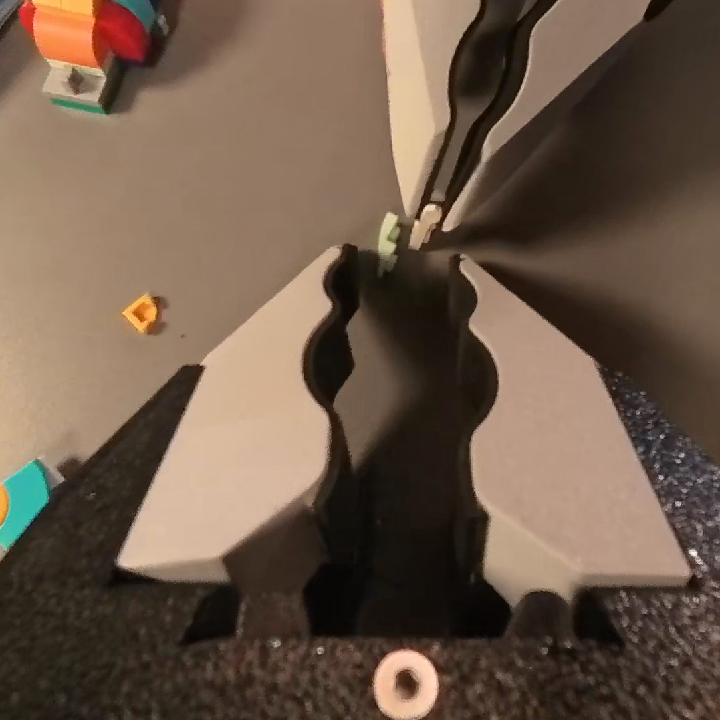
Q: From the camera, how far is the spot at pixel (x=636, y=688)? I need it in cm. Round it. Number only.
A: 5
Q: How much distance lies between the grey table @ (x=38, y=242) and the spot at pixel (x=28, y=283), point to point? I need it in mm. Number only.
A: 12
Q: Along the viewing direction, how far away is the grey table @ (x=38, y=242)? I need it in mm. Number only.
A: 153
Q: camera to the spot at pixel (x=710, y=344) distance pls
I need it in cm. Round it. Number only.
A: 15
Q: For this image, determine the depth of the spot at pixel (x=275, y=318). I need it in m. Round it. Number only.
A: 0.11
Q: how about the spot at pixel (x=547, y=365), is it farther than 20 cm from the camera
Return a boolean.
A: false
